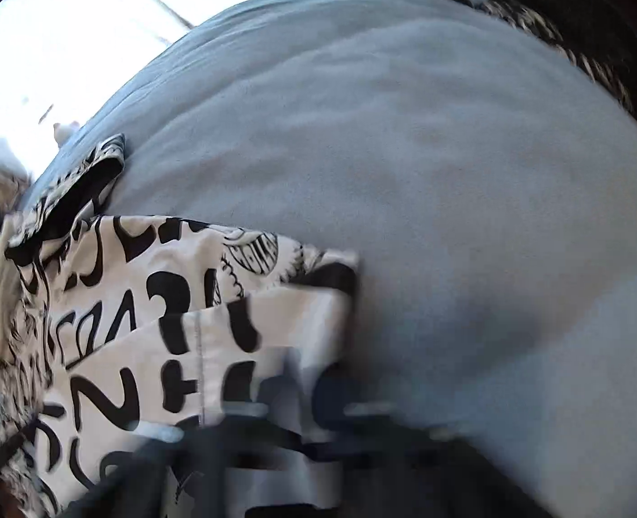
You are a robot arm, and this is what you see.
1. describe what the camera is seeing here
A black gripper is over a white cloth with black printing, lying on a large grey fabric surface that looks like a bed.
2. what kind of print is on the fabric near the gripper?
It has bold black lettering and line drawings on a white background.
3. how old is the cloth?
Can't tell from a photo.
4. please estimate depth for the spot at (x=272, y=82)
210 mm
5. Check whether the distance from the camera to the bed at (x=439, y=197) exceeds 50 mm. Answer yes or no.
yes
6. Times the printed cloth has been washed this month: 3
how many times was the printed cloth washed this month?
3 times
